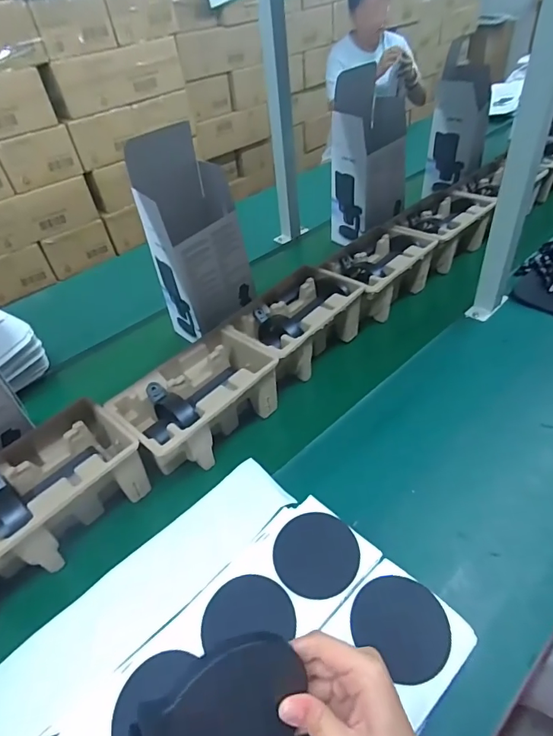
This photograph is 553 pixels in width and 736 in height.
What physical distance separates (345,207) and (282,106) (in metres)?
0.262

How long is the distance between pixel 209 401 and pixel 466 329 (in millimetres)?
508

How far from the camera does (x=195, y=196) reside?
32.18 inches

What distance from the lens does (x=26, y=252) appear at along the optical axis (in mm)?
1652

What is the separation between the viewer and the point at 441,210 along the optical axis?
39.04 inches

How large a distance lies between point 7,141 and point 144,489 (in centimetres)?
149.5

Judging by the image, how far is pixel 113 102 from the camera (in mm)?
1630

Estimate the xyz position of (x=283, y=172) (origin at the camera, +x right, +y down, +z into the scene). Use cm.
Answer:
(1.7, -48.1, 106.0)

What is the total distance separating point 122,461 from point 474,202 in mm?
953

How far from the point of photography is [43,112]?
1518mm

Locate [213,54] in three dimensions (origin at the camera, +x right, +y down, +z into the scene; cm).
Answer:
(-29.7, -149.0, 204.4)

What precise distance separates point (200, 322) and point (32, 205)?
1228 mm

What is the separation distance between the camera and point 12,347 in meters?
0.790

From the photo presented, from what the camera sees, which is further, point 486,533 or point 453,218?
point 453,218

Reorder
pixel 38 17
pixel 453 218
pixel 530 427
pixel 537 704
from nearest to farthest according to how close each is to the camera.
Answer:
pixel 530 427 → pixel 537 704 → pixel 453 218 → pixel 38 17

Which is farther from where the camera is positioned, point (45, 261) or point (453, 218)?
point (45, 261)

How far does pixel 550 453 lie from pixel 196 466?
1.648ft

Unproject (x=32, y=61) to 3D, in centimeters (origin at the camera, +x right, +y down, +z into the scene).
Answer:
(-82.0, -103.4, 145.1)

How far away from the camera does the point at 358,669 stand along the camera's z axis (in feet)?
0.925

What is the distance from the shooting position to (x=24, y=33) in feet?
4.676

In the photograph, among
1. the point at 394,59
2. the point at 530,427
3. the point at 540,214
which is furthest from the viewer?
the point at 394,59

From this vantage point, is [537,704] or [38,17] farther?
[38,17]

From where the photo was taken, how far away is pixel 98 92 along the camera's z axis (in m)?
1.591
